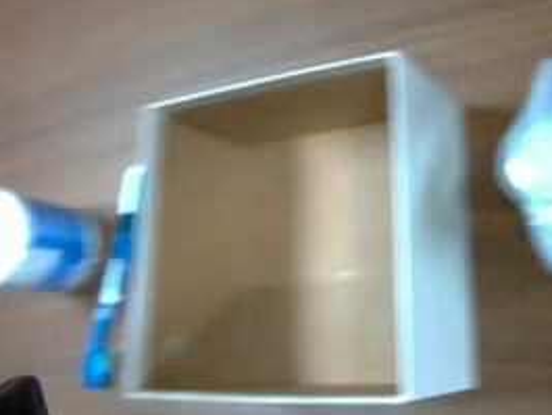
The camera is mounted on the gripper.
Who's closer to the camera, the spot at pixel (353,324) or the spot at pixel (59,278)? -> the spot at pixel (353,324)
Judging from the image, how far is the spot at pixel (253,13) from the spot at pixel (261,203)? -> 16.7 cm
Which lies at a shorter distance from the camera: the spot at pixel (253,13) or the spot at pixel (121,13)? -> the spot at pixel (253,13)
